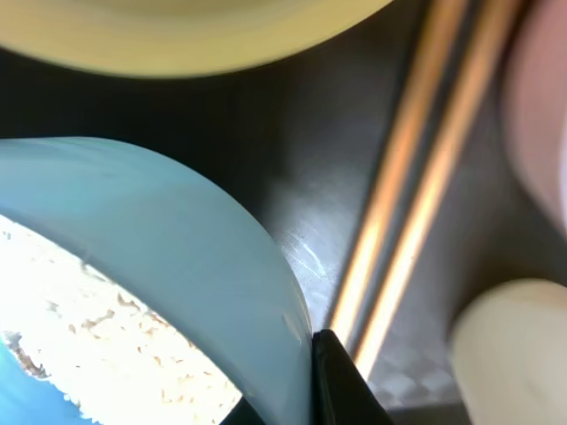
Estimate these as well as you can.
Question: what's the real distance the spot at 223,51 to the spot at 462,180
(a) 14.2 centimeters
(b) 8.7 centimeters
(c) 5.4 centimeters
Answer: b

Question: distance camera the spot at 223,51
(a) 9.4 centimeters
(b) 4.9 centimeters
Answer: a

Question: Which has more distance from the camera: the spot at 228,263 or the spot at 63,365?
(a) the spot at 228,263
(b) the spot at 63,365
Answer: b

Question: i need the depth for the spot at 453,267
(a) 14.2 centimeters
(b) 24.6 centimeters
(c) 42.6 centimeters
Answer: a

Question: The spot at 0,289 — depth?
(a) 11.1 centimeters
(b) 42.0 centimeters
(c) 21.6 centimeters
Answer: a

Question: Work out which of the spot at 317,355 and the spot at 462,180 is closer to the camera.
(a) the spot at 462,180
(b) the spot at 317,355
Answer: b

